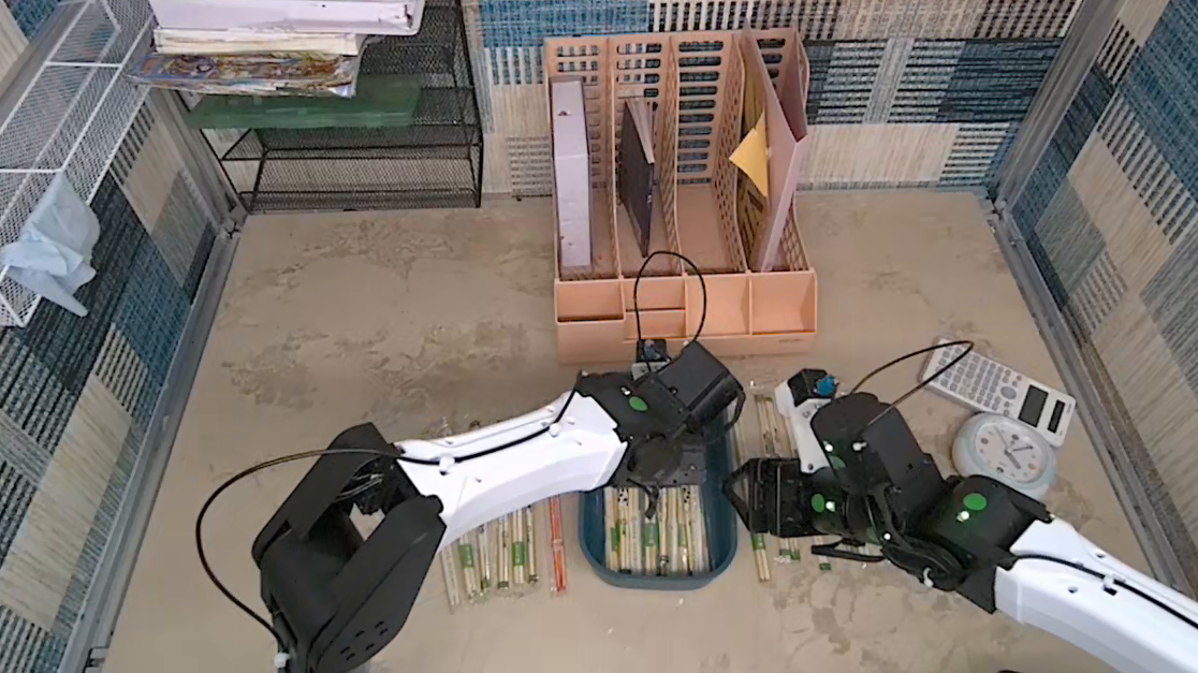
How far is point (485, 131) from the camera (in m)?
1.17
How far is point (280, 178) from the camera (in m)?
1.22
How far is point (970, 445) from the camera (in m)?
0.94
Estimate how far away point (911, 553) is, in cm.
58.4
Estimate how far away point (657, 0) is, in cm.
102.8
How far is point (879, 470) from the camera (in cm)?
61.2
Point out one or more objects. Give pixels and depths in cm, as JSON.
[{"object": "stack of colourful magazines", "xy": [247, 62], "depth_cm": 83.9}, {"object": "pink desktop file organizer", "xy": [674, 218], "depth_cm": 119.1}, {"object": "crumpled white tissue", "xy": [50, 257], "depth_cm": 67.3}, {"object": "black wire mesh shelf", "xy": [436, 163], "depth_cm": 122.1}, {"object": "white box in organizer", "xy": [569, 100], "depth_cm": 107.6}, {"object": "yellow paper in organizer", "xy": [750, 156], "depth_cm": 91.3}]
